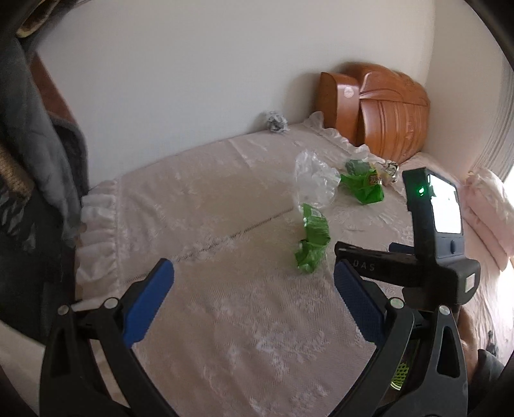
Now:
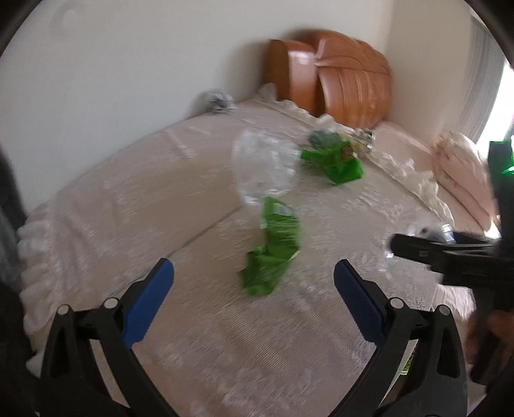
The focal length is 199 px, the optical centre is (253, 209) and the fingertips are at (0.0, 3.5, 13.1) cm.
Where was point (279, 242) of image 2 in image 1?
[315, 235]
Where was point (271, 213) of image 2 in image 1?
[309, 215]
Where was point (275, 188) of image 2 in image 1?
[317, 202]
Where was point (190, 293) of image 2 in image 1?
[245, 263]
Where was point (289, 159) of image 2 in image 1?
[329, 180]
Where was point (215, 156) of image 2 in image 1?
[270, 168]
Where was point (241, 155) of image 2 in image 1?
[291, 170]
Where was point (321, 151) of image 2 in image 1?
[354, 176]
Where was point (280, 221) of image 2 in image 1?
[316, 221]
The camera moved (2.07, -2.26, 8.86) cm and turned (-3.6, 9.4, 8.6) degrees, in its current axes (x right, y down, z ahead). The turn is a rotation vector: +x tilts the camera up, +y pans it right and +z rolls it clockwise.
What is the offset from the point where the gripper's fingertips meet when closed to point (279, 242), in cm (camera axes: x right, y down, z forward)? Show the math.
In image 1: (315, 235)
Lens distortion: small
Corrected for the turn = (315, 235) rotated by (3.6, -9.4, -8.6) degrees = (283, 215)
Shift in y = 215 - 242 = -27 px
Pixels from centre = 215 - 209 = 6 px
Depth = (focal length * move down - pixels from centre * move ahead) / shift = (199 * (-2.26) - 6 * 8.86) / (-27) = (-449.74 - 53.16) / (-27) = -502.9 / (-27) = 18.6 cm
Right of the camera = (x - centre x) * depth / focal length = (279 - 253) * 18.6 / 199 = 2.4 cm
Down from the camera = (y - centre y) * depth / focal length = (242 - 209) * 18.6 / 199 = 3.1 cm
Offset = (right, down, depth) - fingertips = (2.4, 3.1, 18.6) - (0.0, 3.5, 13.1) = (2.4, -0.4, 5.5) cm
Between the fingers? no
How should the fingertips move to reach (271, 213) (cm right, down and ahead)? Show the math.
In image 1: (309, 215)
Lens distortion: small
Corrected for the turn = (309, 215) rotated by (3.6, -9.4, -8.6) degrees = (275, 197)
Shift in y = 197 - 213 = -16 px
Pixels from centre = 197 - 209 = -12 px
Depth = (focal length * move down - pixels from centre * move ahead) / shift = (199 * (-2.26) - (-12) * 8.86) / (-16) = (-449.74 - (-106.32)) / (-16) = -343.42 / (-16) = 21.5 cm
Right of the camera = (x - centre x) * depth / focal length = (271 - 253) * 21.5 / 199 = 1.9 cm
Down from the camera = (y - centre y) * depth / focal length = (213 - 209) * 21.5 / 199 = 0.4 cm
Offset = (right, down, depth) - fingertips = (1.9, 0.4, 21.5) - (0.0, 3.5, 13.1) = (1.9, -3.1, 8.4) cm
Between the fingers? no
